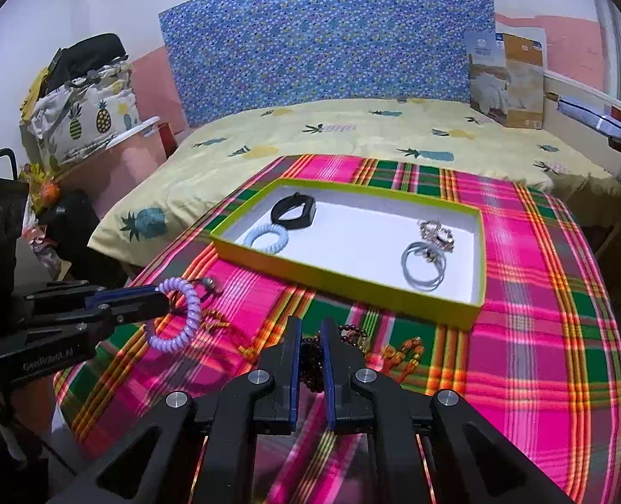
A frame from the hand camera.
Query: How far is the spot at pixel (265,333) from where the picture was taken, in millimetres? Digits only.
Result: 217
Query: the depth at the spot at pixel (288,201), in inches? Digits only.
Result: 14.0
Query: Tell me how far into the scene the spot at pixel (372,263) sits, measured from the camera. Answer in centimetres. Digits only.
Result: 26.5
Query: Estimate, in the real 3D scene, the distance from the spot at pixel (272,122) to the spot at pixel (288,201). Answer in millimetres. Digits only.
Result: 932
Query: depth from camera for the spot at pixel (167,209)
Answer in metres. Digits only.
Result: 0.617
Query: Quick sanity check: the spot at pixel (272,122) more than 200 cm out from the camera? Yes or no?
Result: No
